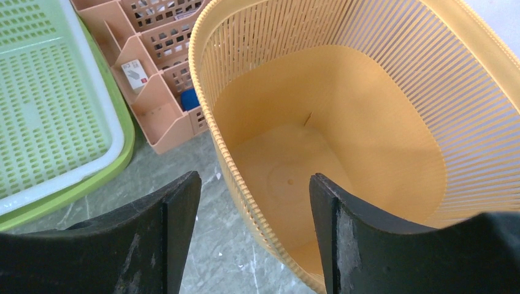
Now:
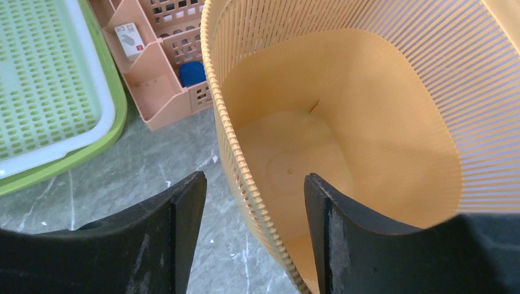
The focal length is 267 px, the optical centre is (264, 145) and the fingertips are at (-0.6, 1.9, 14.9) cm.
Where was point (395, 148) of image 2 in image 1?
[384, 150]
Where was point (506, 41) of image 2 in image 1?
[463, 47]
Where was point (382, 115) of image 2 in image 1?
[369, 120]
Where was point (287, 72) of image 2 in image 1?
[276, 89]
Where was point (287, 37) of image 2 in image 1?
[274, 57]
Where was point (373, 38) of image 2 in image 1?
[352, 53]
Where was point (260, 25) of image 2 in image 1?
[248, 49]
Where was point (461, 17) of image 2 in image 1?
[425, 28]
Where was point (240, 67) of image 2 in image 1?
[231, 87]
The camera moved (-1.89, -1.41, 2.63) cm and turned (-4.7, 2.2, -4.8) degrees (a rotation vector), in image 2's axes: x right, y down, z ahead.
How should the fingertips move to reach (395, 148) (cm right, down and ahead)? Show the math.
In image 1: (384, 150)
Lens distortion: small
With the camera's turn undone = (384, 150) rotated by (4.7, -2.2, 4.8) degrees = (372, 138)
Parallax in x = 372 − 395 = -23 px
Pixels from centre = 372 − 264 = 108 px
Depth = (focal length × move right − pixels from centre × move ahead) ÷ parallax = (267 × (-1.89) − 108 × 2.63) ÷ (-23) = (-504.63 − 284.04) ÷ (-23) = -788.67 ÷ (-23) = 34.3 cm
Right of the camera ≈ 17.0 cm
Down from the camera ≈ 0.4 cm
Offset = (right, down, depth) − fingertips = (17.0, 0.4, 34.3) − (-0.6, 1.9, 14.9) = (17.6, -1.5, 19.4) cm
Between the fingers? no
